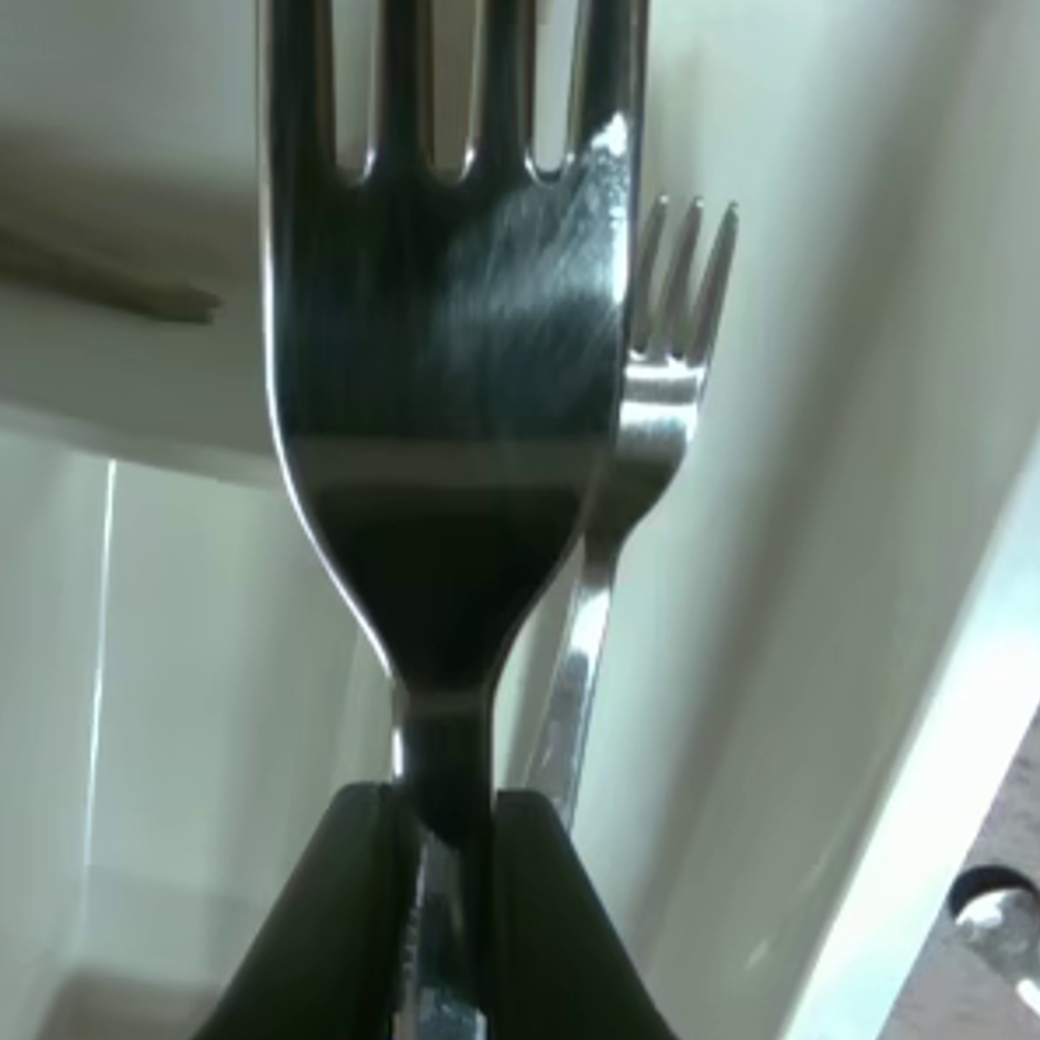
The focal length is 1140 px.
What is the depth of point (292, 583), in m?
0.232
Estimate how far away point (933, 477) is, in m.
0.182
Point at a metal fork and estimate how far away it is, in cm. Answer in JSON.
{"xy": [446, 278], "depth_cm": 8.7}
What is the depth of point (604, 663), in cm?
23.3
